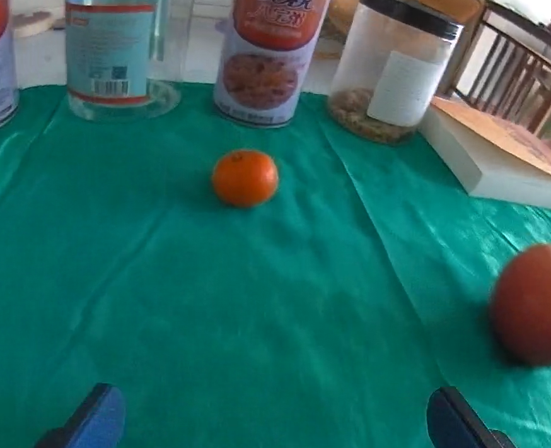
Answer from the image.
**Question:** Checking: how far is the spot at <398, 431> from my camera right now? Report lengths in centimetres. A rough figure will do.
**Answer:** 13 cm

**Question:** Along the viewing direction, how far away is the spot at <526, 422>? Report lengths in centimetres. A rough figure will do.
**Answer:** 15 cm

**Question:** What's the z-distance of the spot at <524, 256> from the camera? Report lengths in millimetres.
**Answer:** 170 mm

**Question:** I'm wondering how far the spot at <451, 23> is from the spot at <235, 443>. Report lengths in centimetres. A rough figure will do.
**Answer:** 30 cm

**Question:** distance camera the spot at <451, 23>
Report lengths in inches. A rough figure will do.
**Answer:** 10 in

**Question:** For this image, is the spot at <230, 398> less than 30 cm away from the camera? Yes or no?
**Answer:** yes

